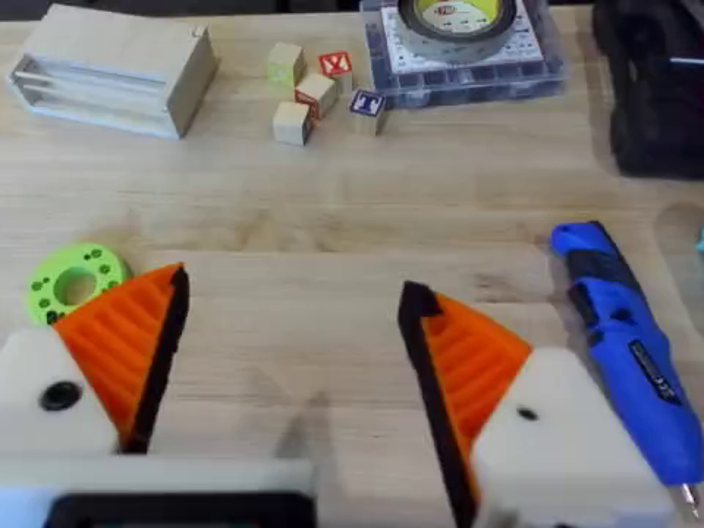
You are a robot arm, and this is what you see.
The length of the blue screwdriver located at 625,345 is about 20.1 cm.
